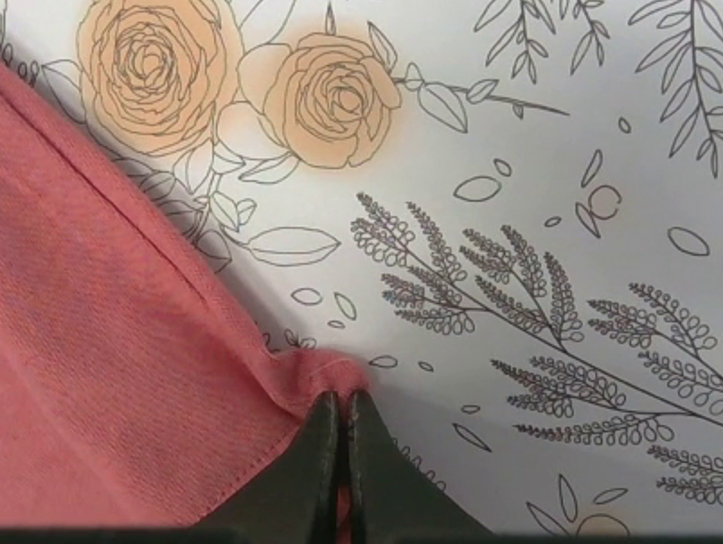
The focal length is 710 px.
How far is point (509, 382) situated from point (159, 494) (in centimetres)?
8.2

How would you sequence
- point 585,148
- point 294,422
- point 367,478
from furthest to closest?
1. point 294,422
2. point 585,148
3. point 367,478

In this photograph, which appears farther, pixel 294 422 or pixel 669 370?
pixel 294 422

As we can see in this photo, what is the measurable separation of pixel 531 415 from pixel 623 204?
4.5 centimetres

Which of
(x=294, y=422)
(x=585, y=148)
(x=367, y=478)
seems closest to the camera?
(x=367, y=478)

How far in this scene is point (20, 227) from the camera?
0.157m

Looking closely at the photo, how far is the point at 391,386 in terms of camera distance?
5.85 inches

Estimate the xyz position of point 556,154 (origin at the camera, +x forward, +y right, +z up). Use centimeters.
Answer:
(13.3, 3.6, 2.2)

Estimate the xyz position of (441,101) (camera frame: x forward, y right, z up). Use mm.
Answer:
(138, 15, 32)

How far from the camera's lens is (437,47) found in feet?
0.448

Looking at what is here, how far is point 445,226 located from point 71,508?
0.383 ft

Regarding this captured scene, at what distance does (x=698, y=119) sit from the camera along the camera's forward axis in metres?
0.126

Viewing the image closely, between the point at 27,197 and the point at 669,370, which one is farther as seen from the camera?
the point at 27,197

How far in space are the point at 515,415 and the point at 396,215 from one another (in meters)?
0.047

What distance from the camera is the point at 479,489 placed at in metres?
0.147

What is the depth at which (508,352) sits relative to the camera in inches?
5.55

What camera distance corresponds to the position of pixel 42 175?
0.156 meters

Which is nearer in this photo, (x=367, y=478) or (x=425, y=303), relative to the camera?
(x=367, y=478)

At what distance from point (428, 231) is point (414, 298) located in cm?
1.4

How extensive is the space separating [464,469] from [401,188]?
0.060 m

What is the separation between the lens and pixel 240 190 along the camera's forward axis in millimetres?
152

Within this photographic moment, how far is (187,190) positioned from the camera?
0.508ft

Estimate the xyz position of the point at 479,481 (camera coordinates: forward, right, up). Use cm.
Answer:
(14.6, 2.5, -4.4)
